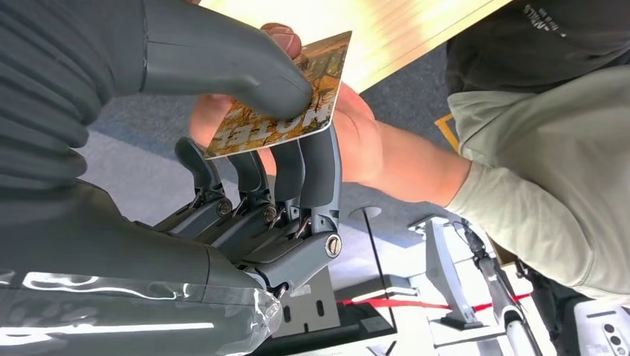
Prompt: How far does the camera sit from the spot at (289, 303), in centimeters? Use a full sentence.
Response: From where the picture was taken, the spot at (289, 303) is about 100.2 centimeters away.

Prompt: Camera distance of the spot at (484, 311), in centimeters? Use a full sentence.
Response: The camera is separated from the spot at (484, 311) by 387.9 centimeters.

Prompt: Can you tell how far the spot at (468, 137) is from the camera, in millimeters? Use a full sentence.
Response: The distance from the camera to the spot at (468, 137) is 727 millimeters.

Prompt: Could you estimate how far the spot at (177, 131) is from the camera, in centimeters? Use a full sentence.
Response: The distance between the lens and the spot at (177, 131) is 166.2 centimeters.

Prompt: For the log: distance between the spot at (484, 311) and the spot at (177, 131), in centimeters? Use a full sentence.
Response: A string stretched from the spot at (484, 311) to the spot at (177, 131) would measure 401.7 centimeters.

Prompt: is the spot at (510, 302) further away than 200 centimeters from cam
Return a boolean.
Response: false

